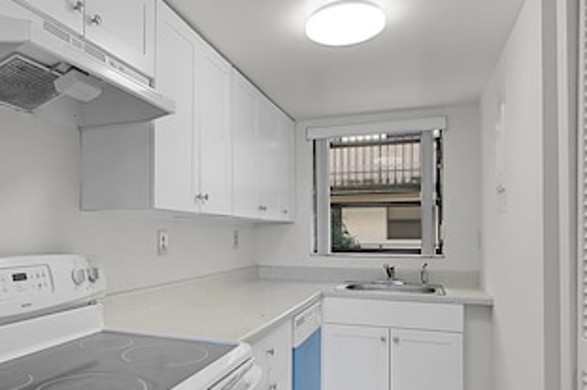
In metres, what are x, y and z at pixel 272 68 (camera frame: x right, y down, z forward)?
(-0.14, -0.67, 2.65)

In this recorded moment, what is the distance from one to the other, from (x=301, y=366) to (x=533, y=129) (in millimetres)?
1494

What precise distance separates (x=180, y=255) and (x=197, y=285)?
25cm

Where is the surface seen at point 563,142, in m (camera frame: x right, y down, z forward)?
(0.82, -0.15, 1.67)

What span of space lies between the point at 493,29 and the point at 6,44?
202cm

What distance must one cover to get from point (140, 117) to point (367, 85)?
1.75 m

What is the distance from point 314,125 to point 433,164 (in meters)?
0.90

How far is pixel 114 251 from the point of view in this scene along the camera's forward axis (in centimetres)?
192

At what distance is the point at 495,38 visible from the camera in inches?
95.7

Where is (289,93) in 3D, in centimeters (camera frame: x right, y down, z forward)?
(-5, -63, 313)

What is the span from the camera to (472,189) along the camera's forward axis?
354cm

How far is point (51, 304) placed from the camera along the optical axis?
4.44 ft

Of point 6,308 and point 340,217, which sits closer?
point 6,308

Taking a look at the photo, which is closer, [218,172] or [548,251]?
[548,251]

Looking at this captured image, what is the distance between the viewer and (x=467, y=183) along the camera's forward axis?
356 centimetres

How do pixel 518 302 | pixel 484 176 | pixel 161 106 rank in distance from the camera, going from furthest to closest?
1. pixel 484 176
2. pixel 518 302
3. pixel 161 106

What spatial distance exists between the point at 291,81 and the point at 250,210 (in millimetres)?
805

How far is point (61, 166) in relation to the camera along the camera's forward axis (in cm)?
165

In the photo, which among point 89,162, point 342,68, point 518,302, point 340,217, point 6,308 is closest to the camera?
point 6,308

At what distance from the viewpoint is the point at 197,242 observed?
2706 millimetres

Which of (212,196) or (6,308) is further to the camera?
(212,196)

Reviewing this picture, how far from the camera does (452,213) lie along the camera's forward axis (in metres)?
3.56

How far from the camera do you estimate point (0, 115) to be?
1388 mm
